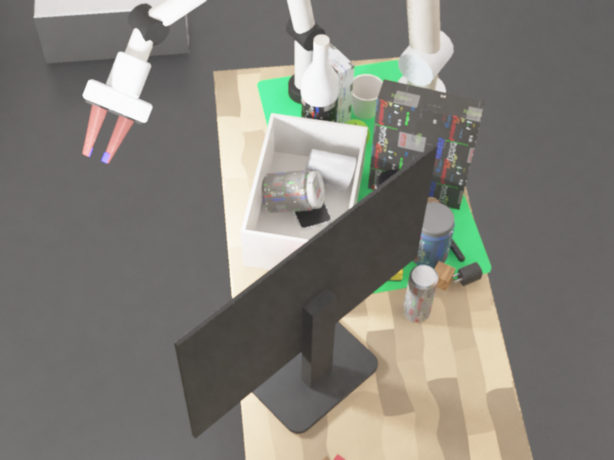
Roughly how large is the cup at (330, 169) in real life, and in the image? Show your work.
True size ≈ 9.5 cm
Edge pixels: (307, 161), (351, 176)
Size in pixels = √((351 - 307)² + (176 - 161)²) = 46 px
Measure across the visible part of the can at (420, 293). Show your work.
True size ≈ 4.9 cm
Edge pixels: (407, 290), (433, 296)
Size in pixels = √((433 - 407)² + (296 - 290)²) = 27 px
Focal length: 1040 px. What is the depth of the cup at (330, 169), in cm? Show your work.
Depth = focal length × true size / size in pixels = 1040 × 9.5 / 46 = 214.8 cm
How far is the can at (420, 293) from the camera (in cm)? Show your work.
Depth = focal length × true size / size in pixels = 1040 × 4.9 / 27 = 188.7 cm
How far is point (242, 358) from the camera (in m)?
1.661
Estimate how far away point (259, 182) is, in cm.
208.0
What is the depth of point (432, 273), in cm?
191.2
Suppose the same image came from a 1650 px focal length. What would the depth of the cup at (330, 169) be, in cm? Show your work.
Depth = focal length × true size / size in pixels = 1650 × 9.5 / 46 = 340.8 cm
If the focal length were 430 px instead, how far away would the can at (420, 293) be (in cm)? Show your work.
Depth = focal length × true size / size in pixels = 430 × 4.9 / 27 = 78.0 cm
